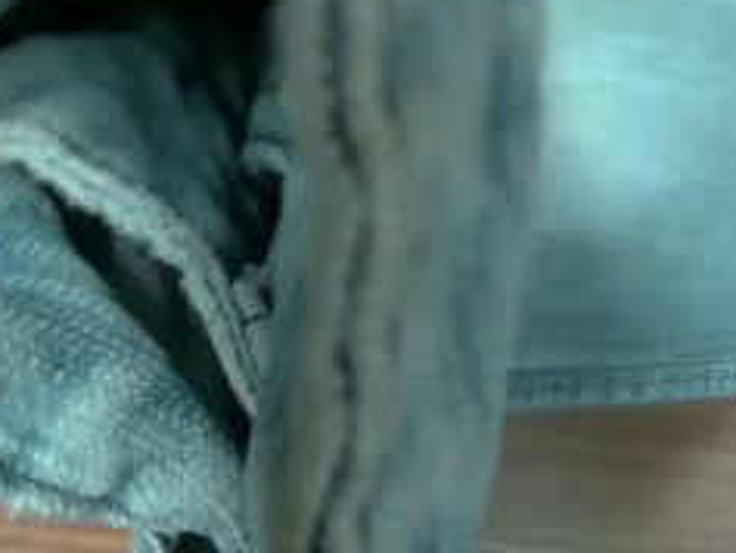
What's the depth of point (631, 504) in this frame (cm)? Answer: About 41 centimetres.
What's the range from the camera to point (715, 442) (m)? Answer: About 0.42 metres.
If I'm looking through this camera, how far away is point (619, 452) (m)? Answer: About 0.40 metres.
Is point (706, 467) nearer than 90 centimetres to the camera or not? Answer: Yes.
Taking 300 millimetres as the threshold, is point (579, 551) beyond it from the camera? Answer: Yes.
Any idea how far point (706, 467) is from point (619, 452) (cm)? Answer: About 4 centimetres.
